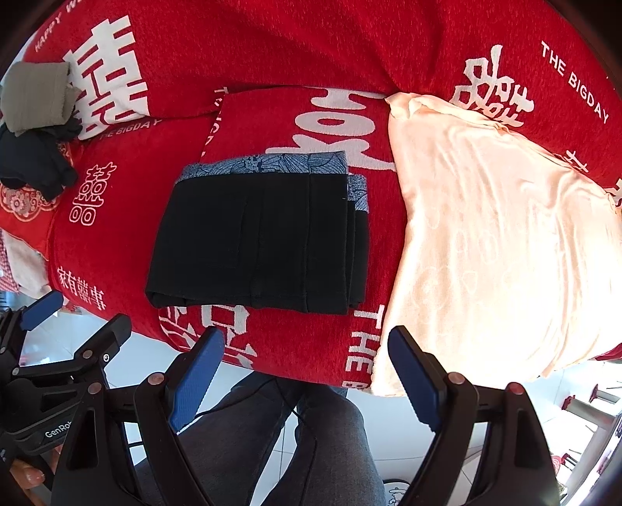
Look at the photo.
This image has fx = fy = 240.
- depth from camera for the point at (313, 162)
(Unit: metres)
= 0.294
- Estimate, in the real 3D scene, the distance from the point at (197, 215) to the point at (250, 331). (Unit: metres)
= 0.193
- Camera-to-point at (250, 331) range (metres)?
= 0.357
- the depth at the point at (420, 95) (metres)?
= 0.348
